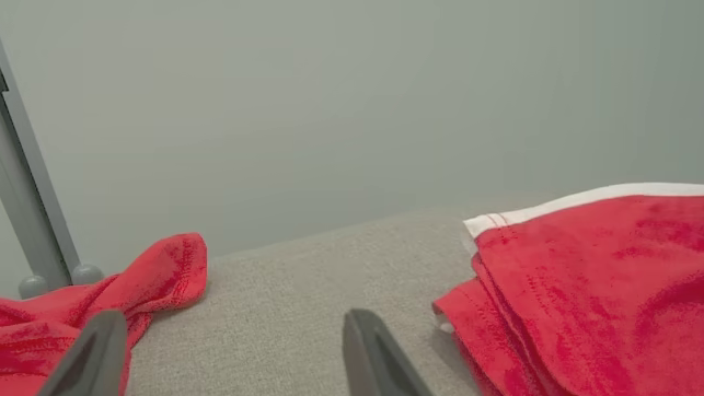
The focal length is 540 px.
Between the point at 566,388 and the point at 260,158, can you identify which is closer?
the point at 566,388

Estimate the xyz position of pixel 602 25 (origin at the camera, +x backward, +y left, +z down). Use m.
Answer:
(-0.761, -0.290, -0.201)

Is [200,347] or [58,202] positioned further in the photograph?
[58,202]

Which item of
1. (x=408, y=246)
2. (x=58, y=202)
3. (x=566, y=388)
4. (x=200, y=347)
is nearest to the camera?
(x=566, y=388)

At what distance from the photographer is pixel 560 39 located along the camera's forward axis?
2.460 feet

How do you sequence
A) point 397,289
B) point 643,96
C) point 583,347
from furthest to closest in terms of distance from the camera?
point 643,96, point 397,289, point 583,347

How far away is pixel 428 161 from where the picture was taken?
752mm

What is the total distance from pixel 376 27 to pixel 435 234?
0.359 m

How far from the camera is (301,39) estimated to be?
2.119 ft

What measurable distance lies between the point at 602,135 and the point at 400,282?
59.2cm

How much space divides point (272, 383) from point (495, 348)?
0.307 feet

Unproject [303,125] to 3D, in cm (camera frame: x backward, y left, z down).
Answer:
(-68.0, 6.0, -8.7)

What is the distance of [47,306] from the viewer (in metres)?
0.241

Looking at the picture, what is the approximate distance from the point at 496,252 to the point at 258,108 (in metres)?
0.445

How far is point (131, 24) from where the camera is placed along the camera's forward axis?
57.7 centimetres

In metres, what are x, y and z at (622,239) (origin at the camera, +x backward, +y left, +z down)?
(-0.247, -0.106, 0.018)

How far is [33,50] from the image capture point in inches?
21.68

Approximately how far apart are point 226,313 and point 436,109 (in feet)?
1.621

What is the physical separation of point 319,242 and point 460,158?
0.404 meters

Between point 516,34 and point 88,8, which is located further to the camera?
point 516,34

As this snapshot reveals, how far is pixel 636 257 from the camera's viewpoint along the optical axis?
0.238 m

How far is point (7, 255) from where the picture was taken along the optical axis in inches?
23.90

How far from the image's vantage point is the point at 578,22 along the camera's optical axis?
0.750 metres
